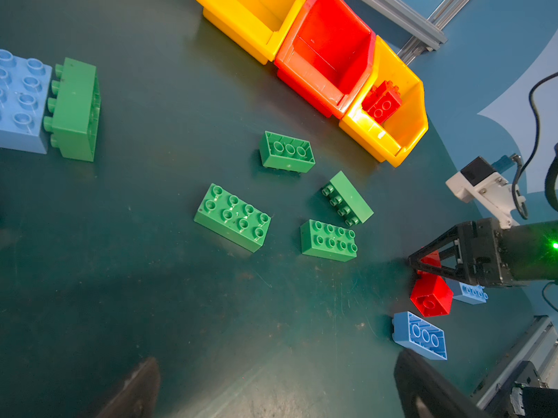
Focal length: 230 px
Compare the depth of the point at x=222, y=18 and the point at x=255, y=224; which is closer to the camera?
Answer:
the point at x=255, y=224
The point at x=504, y=19 or the point at x=491, y=175: which one is farther away from the camera?
Answer:
the point at x=504, y=19
Please tell me the depth of the point at x=150, y=87 as seen from the camera.
Answer:
about 0.245 meters
For this image, is the point at x=246, y=279 less than 0.3 meters away from the camera?
Answer:
yes
